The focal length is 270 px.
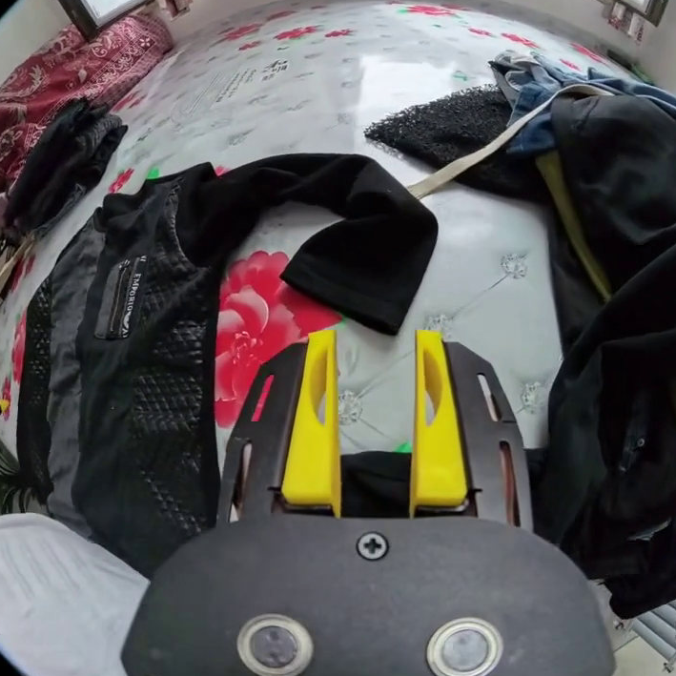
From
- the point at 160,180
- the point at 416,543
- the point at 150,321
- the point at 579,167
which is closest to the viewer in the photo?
the point at 416,543

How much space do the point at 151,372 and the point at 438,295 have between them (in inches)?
14.06

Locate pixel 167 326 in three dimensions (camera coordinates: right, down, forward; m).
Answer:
(-0.216, -0.014, 0.305)

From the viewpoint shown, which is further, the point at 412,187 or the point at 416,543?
the point at 412,187

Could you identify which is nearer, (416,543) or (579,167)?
(416,543)

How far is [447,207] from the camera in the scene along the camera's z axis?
0.30 metres

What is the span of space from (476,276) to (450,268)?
0.03 metres

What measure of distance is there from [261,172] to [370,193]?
0.489ft

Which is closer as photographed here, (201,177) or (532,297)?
(532,297)

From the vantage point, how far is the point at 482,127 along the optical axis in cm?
31.1

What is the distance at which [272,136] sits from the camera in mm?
382

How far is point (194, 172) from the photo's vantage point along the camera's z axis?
347 millimetres

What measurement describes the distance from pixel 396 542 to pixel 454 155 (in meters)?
0.41

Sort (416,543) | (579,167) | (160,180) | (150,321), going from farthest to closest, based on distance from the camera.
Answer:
(160,180)
(150,321)
(579,167)
(416,543)

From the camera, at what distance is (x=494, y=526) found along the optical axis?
4.2 cm

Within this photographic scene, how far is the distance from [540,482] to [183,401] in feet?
1.28

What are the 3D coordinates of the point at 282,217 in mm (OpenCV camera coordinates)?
(-74, -156, 329)

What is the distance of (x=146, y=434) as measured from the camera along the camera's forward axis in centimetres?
27.8

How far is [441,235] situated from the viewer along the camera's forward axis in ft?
0.95

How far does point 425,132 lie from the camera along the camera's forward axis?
0.31 metres

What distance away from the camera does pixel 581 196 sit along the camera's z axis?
0.20 metres

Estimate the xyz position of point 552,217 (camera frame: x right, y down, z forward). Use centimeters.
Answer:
(28.4, -16.4, 26.6)

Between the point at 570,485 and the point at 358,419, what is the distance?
8.38 inches
